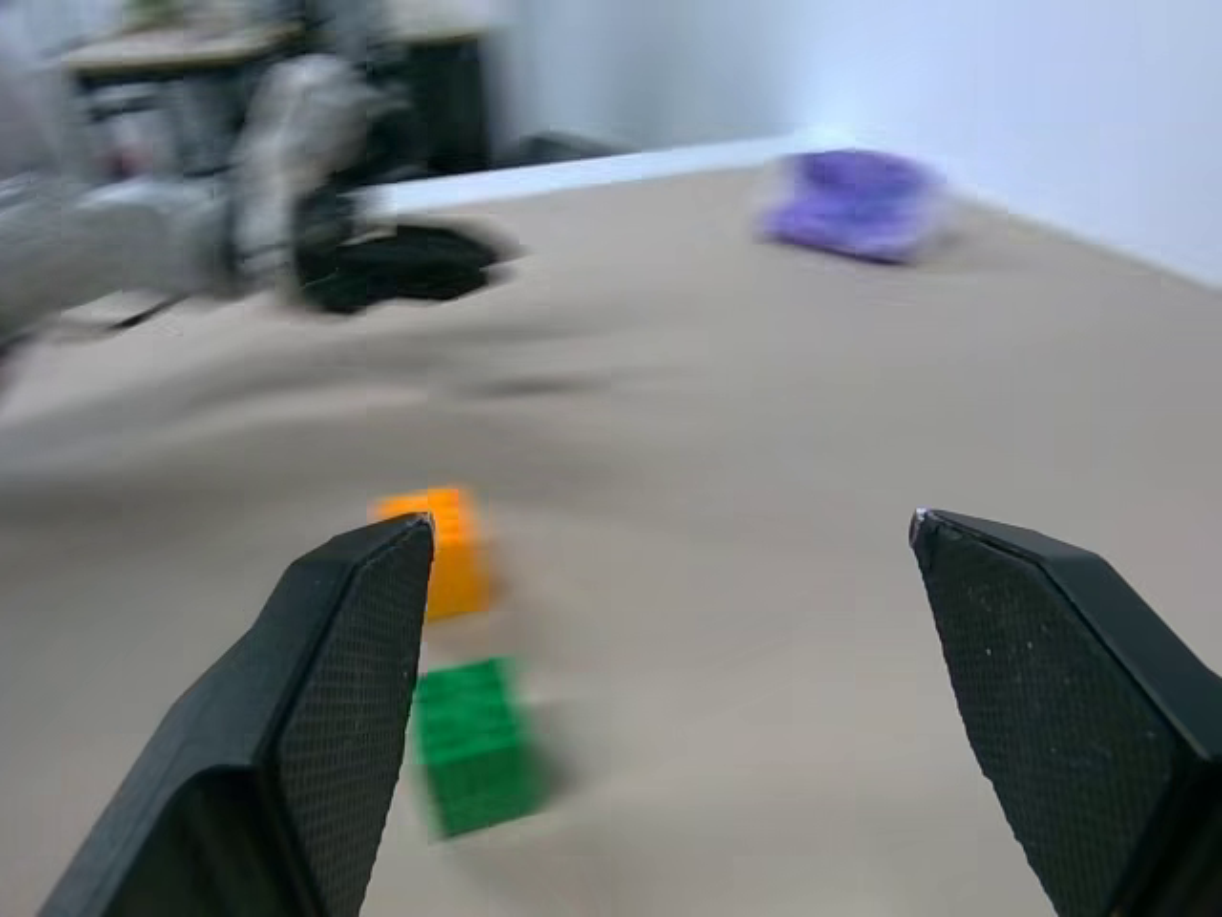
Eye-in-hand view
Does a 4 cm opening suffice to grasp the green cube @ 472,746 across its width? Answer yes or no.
yes
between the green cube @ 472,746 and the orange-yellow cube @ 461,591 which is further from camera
the orange-yellow cube
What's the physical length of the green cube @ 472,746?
about 4.2 cm
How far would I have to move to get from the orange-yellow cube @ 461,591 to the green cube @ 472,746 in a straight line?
about 9.1 cm
